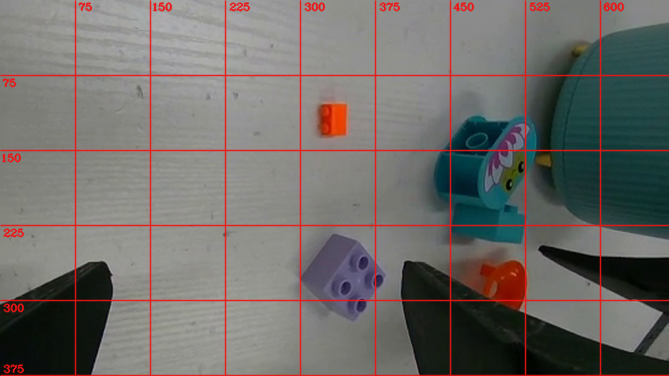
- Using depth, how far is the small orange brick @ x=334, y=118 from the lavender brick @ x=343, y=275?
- roughly 79 millimetres
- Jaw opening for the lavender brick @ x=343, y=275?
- roughly 38 millimetres
